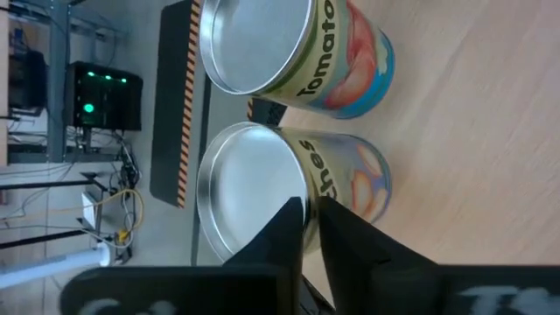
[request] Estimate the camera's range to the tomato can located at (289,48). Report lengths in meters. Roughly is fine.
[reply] Depth: 0.11 m.
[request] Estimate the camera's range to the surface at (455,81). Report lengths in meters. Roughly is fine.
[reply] Depth: 0.16 m.
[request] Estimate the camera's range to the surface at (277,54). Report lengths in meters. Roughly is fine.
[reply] Depth: 0.12 m.
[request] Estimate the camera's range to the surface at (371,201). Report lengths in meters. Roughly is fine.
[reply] Depth: 0.16 m.
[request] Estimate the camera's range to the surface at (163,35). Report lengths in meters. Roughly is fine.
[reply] Depth: 2.22 m.
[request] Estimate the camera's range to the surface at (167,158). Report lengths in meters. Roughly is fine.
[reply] Depth: 2.23 m.
